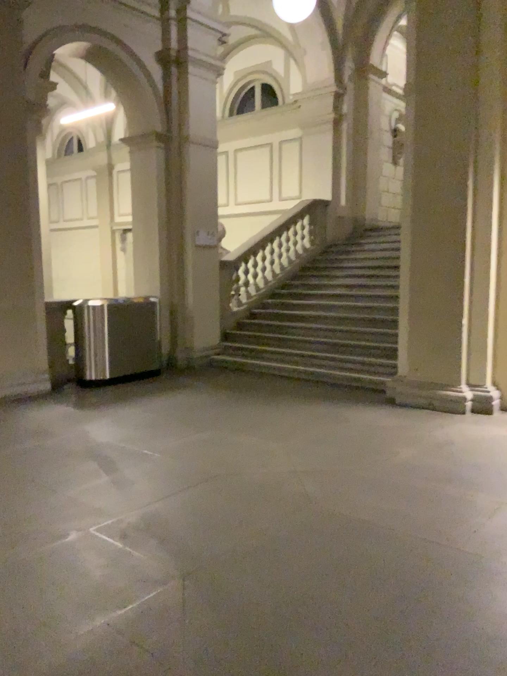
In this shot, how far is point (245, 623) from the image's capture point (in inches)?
85.7

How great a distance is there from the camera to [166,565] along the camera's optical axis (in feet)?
8.55

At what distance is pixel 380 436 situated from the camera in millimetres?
4559

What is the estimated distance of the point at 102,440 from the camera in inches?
175

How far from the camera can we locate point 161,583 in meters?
2.45

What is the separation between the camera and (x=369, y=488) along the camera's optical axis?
11.5 feet

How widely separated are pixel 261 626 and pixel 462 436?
9.49ft

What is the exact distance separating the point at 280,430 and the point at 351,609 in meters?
2.48

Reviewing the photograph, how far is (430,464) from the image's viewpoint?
3898mm

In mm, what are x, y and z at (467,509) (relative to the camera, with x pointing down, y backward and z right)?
(1014, -3189, 1217)

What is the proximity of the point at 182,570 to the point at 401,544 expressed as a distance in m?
1.09

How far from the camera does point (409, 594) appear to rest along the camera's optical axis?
237cm

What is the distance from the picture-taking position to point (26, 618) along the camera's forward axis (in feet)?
7.30

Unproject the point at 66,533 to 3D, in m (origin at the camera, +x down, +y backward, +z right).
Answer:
(1.05, -2.92, -0.97)

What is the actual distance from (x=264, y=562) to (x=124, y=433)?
2320mm

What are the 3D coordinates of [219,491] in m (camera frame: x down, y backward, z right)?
(0.99, -3.47, -0.20)

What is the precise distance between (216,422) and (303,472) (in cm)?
133
